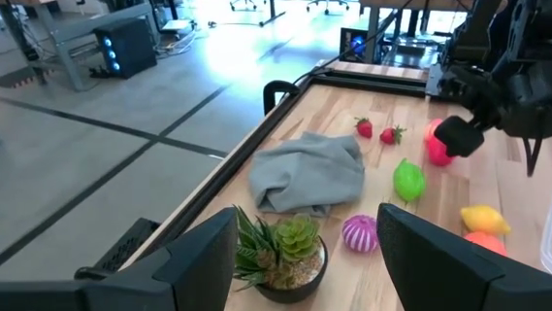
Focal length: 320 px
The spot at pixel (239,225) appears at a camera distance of 14.1 in.
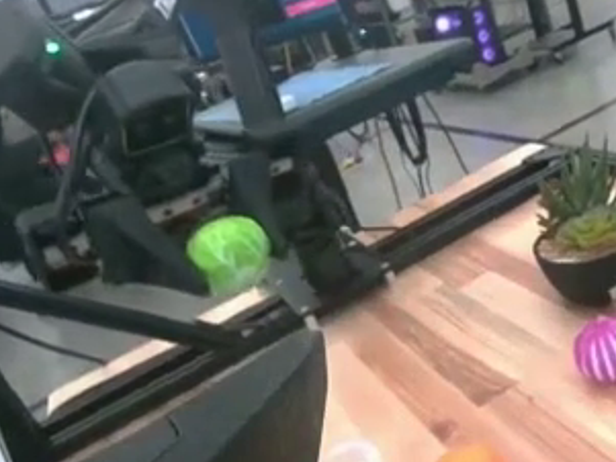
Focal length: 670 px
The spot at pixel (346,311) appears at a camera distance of 30.4 in.
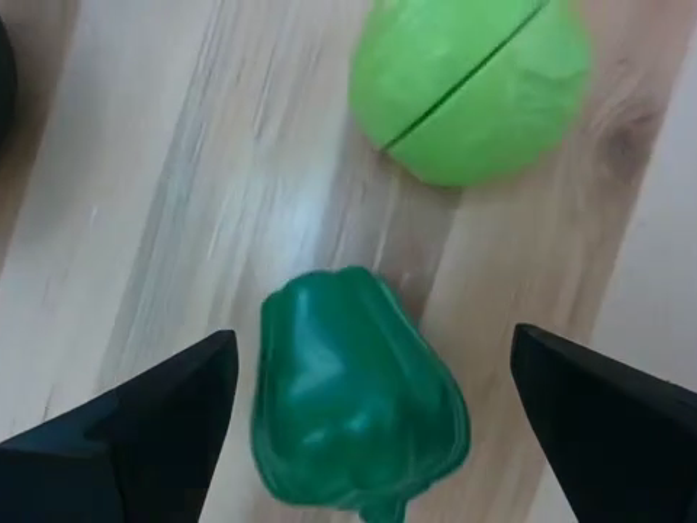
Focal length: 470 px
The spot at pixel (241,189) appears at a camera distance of 5.4 in.
